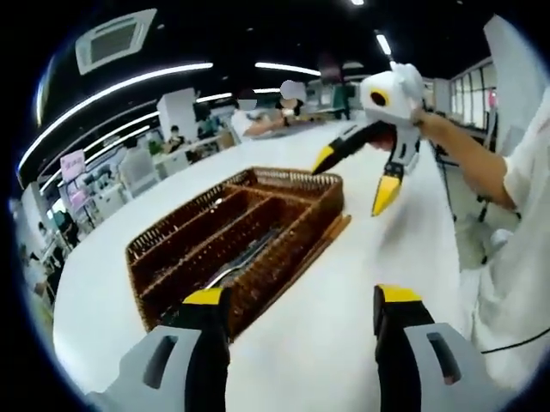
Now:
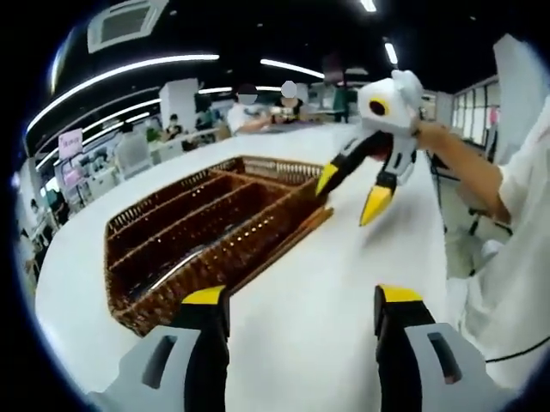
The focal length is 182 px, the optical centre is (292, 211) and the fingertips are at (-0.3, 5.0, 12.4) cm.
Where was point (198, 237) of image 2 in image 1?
[224, 255]
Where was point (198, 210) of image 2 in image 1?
[222, 231]
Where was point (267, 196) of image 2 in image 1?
[287, 209]
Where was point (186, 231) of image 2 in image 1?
[211, 249]
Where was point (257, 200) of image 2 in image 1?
[277, 214]
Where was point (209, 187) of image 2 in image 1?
[225, 203]
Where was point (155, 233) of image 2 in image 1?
[180, 256]
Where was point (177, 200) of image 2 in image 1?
[196, 220]
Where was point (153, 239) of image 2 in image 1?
[181, 263]
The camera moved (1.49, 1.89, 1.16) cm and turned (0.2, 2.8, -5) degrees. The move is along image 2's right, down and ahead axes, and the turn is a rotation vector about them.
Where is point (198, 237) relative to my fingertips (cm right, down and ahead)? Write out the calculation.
Match in image 1: (224, 255)
Lens distortion: too large to triangulate
Estimated depth ≈ 21.8 cm
Right of the camera ≈ -12.4 cm
Down from the camera ≈ 3.5 cm
From the fingertips = (right, down, depth) - fingertips = (-12.4, 3.5, 21.8) - (-0.3, 5.0, 12.4) = (-12.1, -1.5, 9.4) cm
If I closed now, would that point be between the fingertips? no
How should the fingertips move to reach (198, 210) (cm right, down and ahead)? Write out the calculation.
Match in image 1: (222, 231)
Lens distortion: too large to triangulate
Estimated depth ≈ 21.3 cm
Right of the camera ≈ -12.0 cm
Down from the camera ≈ -0.1 cm
From the fingertips = (right, down, depth) - fingertips = (-12.0, -0.1, 21.3) - (-0.3, 5.0, 12.4) = (-11.7, -5.1, 8.9) cm
If I closed now, would that point be between the fingertips? no
